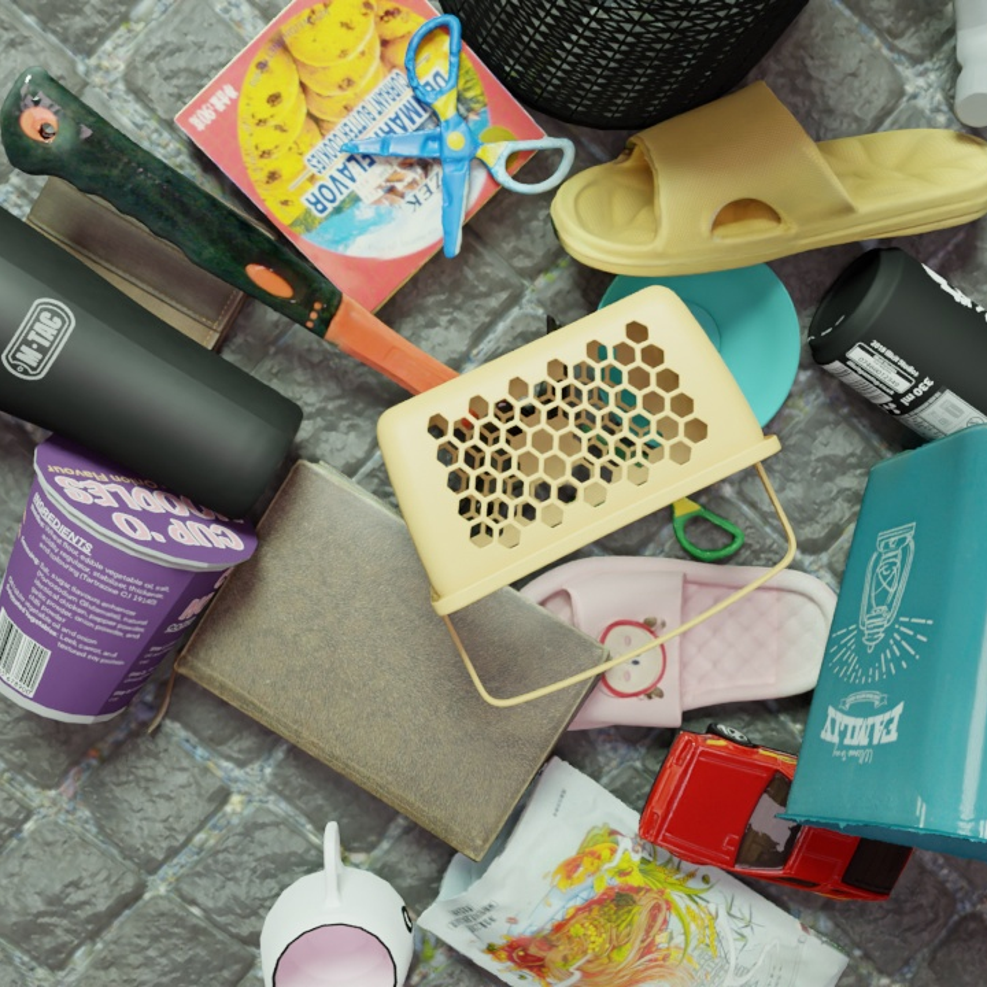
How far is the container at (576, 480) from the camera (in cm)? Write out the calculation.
Opposite edges: (430, 604), (777, 440)
Actual size parallel to the image plane ≈ 19.8 cm
Apparent size = sqrt((777 - 430)^2 + (604 - 440)^2) = 384 px
Focal length ≈ 1260 px
Depth = focal length * actual size / apparent size = 1260 * 19.8 / 384 = 65.0 cm
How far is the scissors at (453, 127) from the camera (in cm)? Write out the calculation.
Opposite edges: (414, 30), (559, 185)
Actual size parallel to the image plane ≈ 11.3 cm
Apparent size = sqrt((559 - 414)^2 + (185 - 30)^2) = 212 px
Depth = focal length * actual size / apparent size = 1260 * 11.3 / 212 = 67.2 cm
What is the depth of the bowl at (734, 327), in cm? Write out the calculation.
Opposite edges: (615, 277), (785, 400)
Actual size parallel to the image plane ≈ 12.3 cm
Apparent size = sqrt((785 - 615)^2 + (400 - 277)^2) = 210 px
Depth = focal length * actual size / apparent size = 1260 * 12.3 / 210 = 73.8 cm
